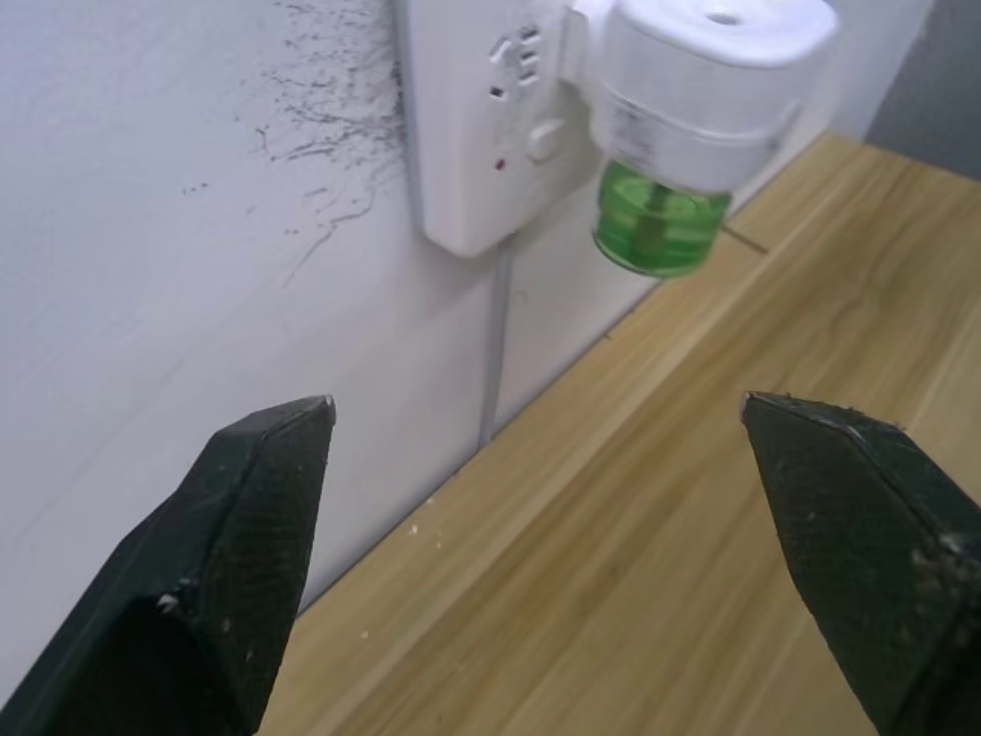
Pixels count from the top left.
> Before the grasp: does the green translucent liquid bottle fit within a 0.9 inches grip aperture?
no
> Tell me how far into the scene the green translucent liquid bottle sits, measured from the camera. Round it. Reply in plain English.
The green translucent liquid bottle sits about 7 inches away.
